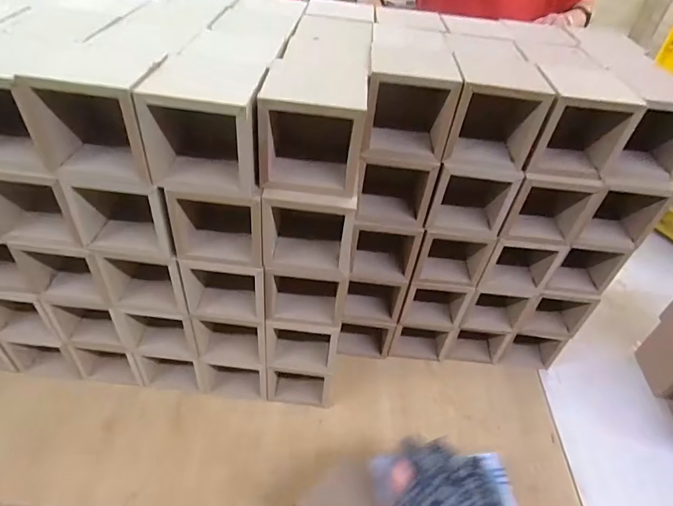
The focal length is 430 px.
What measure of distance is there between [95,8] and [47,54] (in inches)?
3.84

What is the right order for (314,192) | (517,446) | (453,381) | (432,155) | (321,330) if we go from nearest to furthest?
1. (314,192)
2. (432,155)
3. (321,330)
4. (517,446)
5. (453,381)

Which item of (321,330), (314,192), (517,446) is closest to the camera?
(314,192)

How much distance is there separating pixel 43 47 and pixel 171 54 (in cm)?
7.4

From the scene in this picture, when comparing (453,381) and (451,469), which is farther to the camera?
(453,381)

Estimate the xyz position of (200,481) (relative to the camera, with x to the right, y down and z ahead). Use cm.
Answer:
(-11.7, 19.7, 37.4)

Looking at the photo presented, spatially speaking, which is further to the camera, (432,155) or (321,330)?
(321,330)

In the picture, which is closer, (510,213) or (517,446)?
(510,213)

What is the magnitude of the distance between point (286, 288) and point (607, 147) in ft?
0.895

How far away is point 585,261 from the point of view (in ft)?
1.399

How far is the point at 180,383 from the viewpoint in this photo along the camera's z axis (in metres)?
0.431

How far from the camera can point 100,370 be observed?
1.418 ft

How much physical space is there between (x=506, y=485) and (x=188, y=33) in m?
0.401

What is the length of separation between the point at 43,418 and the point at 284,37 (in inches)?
15.60

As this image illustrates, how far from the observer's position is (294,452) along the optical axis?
39.7 centimetres

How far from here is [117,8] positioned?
33.6cm

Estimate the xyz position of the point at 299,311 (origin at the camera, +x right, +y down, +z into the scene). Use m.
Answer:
(-0.031, 0.050, 0.364)

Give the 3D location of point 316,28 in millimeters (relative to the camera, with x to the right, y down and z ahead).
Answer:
(-16, -180, 348)

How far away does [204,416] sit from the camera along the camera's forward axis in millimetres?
414

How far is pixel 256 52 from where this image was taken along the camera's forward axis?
293 mm

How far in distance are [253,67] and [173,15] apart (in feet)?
0.383

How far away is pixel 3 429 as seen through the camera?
39.2 cm

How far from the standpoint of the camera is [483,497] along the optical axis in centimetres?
29.2
